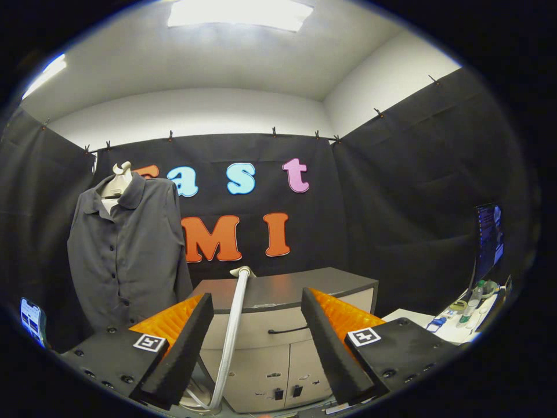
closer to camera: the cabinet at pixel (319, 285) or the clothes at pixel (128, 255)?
clothes
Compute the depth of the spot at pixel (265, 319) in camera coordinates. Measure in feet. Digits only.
1.4
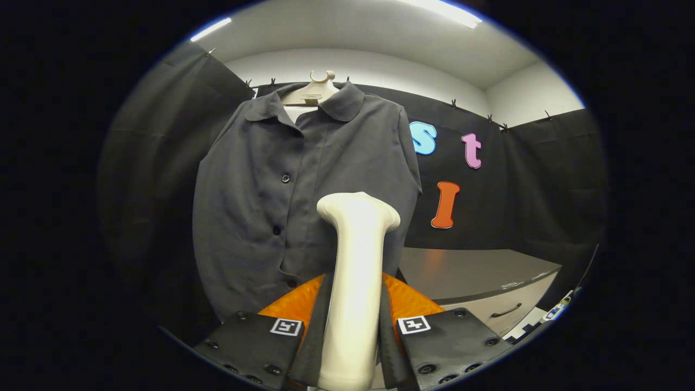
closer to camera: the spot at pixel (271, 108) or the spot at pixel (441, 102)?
spot at pixel (271, 108)
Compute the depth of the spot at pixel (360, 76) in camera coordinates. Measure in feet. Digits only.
4.5
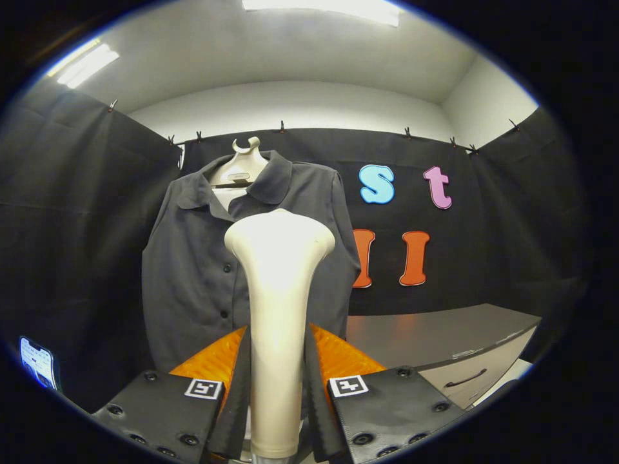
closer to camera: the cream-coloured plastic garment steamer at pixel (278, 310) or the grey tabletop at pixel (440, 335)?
cream-coloured plastic garment steamer
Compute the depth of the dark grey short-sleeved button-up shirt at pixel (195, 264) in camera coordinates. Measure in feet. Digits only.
1.2
